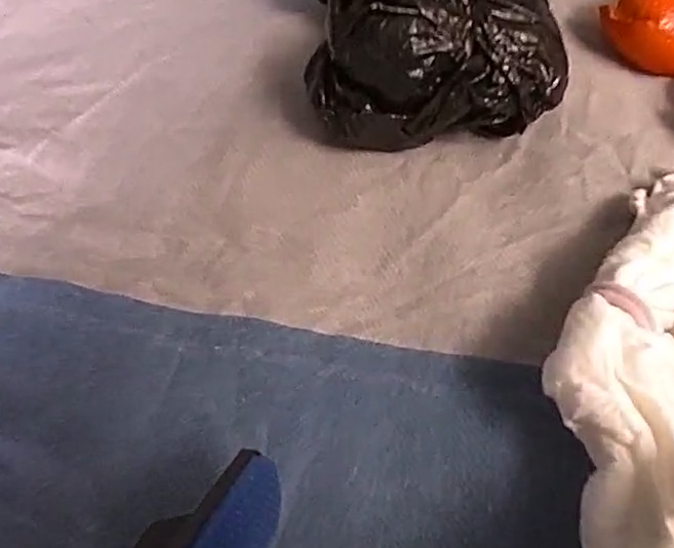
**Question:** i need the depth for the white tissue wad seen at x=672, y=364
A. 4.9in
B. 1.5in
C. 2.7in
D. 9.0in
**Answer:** A. 4.9in

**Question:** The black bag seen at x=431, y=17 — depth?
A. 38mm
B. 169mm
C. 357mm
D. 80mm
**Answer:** B. 169mm

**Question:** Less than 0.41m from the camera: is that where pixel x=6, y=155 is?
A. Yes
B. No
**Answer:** A. Yes

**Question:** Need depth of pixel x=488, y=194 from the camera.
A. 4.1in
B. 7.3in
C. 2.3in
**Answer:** B. 7.3in

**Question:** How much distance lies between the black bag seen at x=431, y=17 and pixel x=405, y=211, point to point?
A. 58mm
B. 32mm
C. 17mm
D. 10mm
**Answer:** A. 58mm

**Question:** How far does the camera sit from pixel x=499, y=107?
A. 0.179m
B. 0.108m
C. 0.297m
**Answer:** A. 0.179m

